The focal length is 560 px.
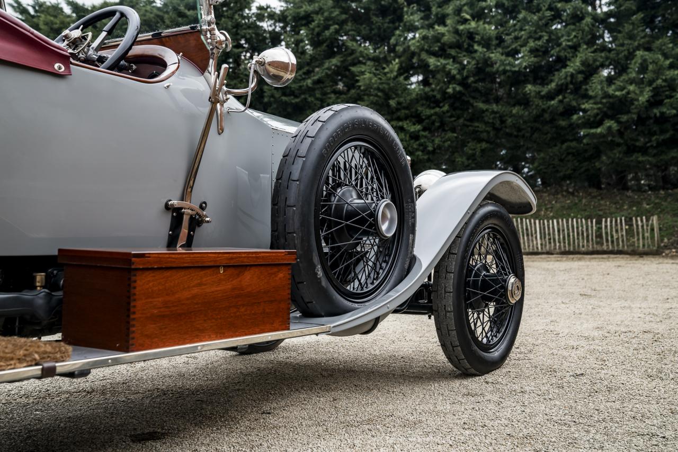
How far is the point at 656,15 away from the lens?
17953mm

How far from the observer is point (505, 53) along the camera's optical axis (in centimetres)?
1888

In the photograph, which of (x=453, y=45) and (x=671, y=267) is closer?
(x=671, y=267)

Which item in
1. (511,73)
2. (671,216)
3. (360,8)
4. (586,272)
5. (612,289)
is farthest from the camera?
(360,8)

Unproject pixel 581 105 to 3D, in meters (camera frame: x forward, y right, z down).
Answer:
(16.55, 7.15, -3.55)

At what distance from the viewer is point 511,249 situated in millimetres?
3256

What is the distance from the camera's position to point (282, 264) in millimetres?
1914

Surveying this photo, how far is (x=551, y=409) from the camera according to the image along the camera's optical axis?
235 cm

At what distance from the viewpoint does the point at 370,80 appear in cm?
1859

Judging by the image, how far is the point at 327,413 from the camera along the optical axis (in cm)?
233

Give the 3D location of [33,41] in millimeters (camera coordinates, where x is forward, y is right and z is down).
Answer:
(1544, -840, -509)

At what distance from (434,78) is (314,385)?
1809cm

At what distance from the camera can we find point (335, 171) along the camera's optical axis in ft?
8.25

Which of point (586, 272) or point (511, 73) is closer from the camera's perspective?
point (586, 272)

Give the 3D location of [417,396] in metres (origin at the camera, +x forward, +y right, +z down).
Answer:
(2.57, 0.36, 0.78)

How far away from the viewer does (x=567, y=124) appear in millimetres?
17609

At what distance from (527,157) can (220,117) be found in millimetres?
18531

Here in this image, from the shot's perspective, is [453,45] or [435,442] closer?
[435,442]

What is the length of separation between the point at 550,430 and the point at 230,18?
39.6 ft

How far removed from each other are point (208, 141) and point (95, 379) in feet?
5.48

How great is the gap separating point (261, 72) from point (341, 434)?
137 cm

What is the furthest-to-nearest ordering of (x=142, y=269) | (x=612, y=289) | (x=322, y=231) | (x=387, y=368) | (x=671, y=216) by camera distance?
(x=671, y=216) > (x=612, y=289) > (x=387, y=368) > (x=322, y=231) > (x=142, y=269)

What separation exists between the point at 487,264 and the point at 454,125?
55.8 feet
